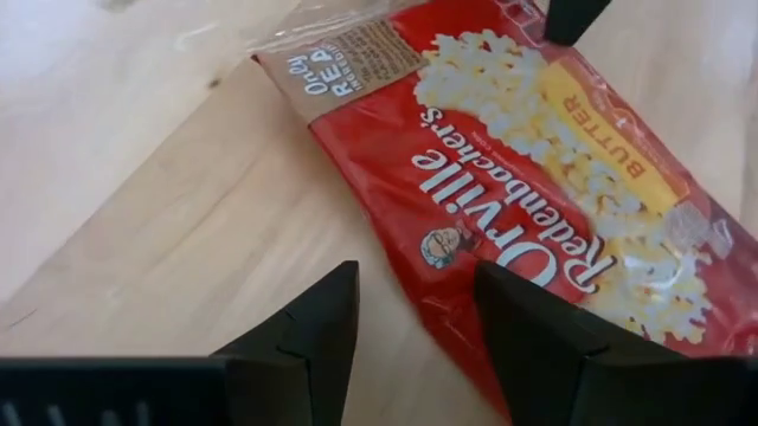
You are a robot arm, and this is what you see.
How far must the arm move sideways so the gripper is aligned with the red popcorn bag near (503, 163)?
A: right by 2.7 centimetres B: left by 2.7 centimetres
A
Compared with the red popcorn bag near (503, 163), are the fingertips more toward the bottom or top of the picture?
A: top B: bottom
B
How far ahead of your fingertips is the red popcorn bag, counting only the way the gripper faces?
1.9 centimetres
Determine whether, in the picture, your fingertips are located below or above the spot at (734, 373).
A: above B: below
A
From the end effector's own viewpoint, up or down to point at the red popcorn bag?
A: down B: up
B
